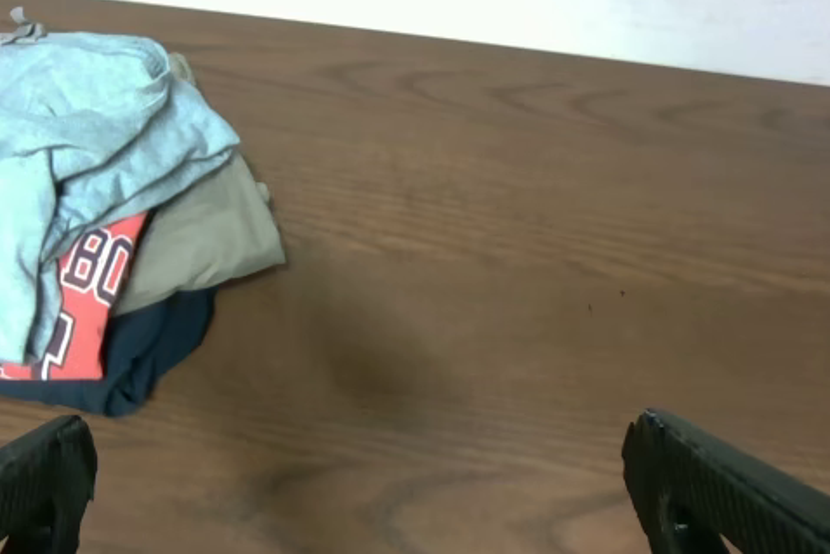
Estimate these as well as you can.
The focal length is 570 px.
Forward distance along the gripper's axis, fingertips to the garment at pixel (28, 139)? I need it in millimetres. A rough figure will do.
Approximately 243 mm

quick check: the fabric at pixel (209, 244) left or right of the tool tip
Left

Where does the garment at pixel (28, 139) sit laterally compared with the fingertips? I need it in millimetres. A rough figure will do.
Left: 191 mm

How much more must the gripper move forward for its fingers to be level with the fabric at pixel (209, 244)? I need it in millimetres. A rough figure will do.
Approximately 296 mm

